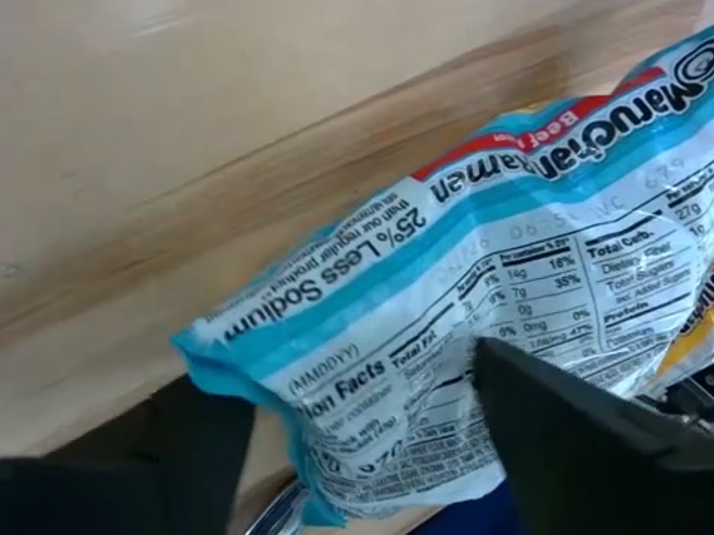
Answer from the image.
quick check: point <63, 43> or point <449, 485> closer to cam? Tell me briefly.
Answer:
Comparing how far point <63, 43> and point <449, 485> are from the camera, the nearer is point <63, 43>.
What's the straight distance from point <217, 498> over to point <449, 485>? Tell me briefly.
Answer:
The Euclidean distance from point <217, 498> to point <449, 485> measures 2.5 inches.
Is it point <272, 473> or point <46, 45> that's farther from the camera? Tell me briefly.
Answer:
Measured from the camera, the farther of point <272, 473> and point <46, 45> is point <272, 473>.
